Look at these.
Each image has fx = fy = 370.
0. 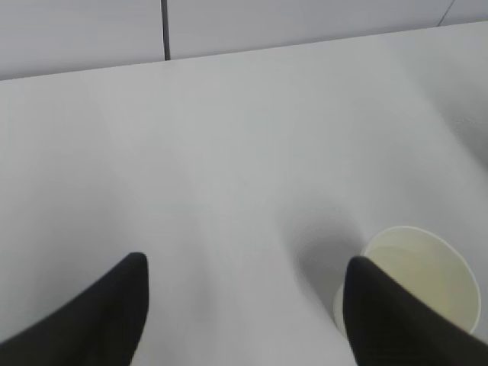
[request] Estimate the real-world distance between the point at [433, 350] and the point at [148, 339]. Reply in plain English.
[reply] The vector from the point at [433, 350] to the point at [148, 339] has a length of 23.7 cm.
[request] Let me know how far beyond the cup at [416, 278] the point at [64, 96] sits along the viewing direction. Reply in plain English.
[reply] Measured from the camera, the point at [64, 96] sits behind the cup at [416, 278] by 11.4 cm.
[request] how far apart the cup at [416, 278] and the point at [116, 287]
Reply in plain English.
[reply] The distance from the cup at [416, 278] to the point at [116, 287] is 23.7 cm.
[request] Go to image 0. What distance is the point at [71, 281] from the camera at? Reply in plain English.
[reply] Seen from the camera, the point at [71, 281] lies at a depth of 28.2 cm.
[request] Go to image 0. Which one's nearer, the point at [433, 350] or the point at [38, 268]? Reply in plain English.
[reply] Of the point at [433, 350] and the point at [38, 268], nearest the camera position is the point at [433, 350].
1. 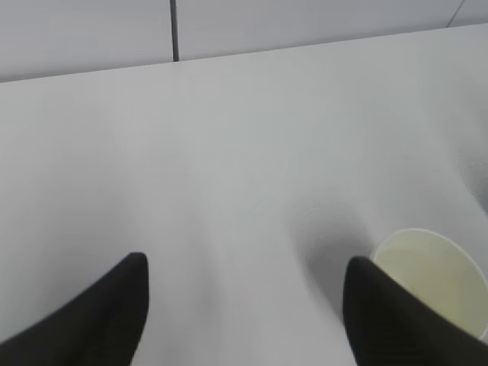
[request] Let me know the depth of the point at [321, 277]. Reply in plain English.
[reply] The depth of the point at [321, 277] is 30.6 cm.
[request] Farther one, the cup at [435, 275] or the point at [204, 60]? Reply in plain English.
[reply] Between the cup at [435, 275] and the point at [204, 60], the greater distance from the camera belongs to the point at [204, 60].
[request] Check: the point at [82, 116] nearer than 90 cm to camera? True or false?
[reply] true
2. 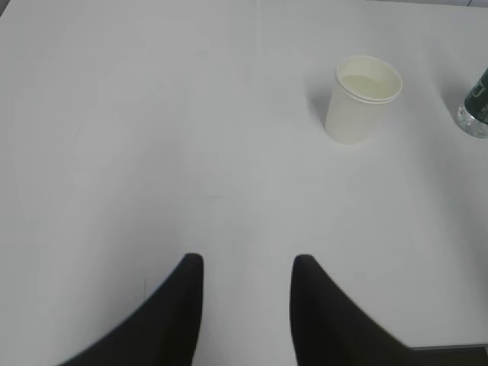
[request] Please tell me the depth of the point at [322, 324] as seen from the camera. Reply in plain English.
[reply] Seen from the camera, the point at [322, 324] lies at a depth of 8.8 cm.
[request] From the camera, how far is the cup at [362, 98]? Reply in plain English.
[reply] The picture puts the cup at [362, 98] at a depth of 39.0 cm.
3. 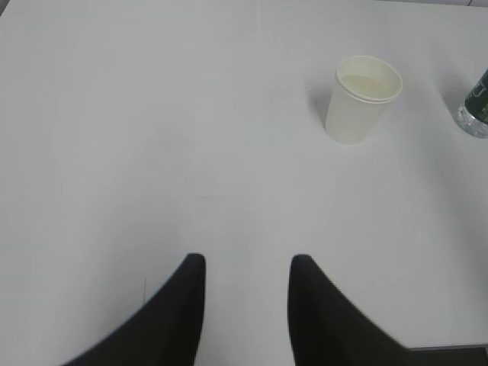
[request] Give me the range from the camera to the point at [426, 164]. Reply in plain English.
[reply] The distance from the camera to the point at [426, 164] comes out to 45.1 cm.
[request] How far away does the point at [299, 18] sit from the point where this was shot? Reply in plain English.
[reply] The depth of the point at [299, 18] is 62.0 cm.
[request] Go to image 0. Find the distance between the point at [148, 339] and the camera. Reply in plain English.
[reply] In camera coordinates, the point at [148, 339] has a depth of 26.6 cm.
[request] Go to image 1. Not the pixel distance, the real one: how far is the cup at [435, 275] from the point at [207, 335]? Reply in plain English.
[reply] The vector from the cup at [435, 275] to the point at [207, 335] has a length of 16.4 cm.
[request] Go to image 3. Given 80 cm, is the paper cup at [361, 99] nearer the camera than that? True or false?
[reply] true
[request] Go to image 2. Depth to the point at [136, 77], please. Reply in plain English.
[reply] Seen from the camera, the point at [136, 77] lies at a depth of 49.8 cm.
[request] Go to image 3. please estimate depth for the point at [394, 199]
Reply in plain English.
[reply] Measured from the camera, the point at [394, 199] is 41.6 cm away.
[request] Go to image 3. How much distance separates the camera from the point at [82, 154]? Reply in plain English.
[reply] Measured from the camera, the point at [82, 154] is 41.5 cm away.
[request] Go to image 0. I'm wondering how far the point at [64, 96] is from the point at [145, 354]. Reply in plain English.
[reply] Measured in 3D, the distance from the point at [145, 354] to the point at [64, 96] is 26.0 cm.
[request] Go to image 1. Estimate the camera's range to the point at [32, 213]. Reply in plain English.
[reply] From the look of it, the point at [32, 213] is 30.9 cm from the camera.
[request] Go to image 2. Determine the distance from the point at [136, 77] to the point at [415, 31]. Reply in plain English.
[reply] Between the point at [136, 77] and the point at [415, 31], the distance is 45.7 cm.
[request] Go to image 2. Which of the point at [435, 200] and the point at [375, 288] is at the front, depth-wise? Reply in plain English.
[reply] Comparing how far the point at [435, 200] and the point at [375, 288] are from the camera, the nearer is the point at [375, 288].
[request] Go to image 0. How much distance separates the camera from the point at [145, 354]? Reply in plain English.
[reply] The distance from the camera to the point at [145, 354] is 26.1 cm.
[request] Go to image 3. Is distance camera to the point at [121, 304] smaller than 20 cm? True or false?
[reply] false
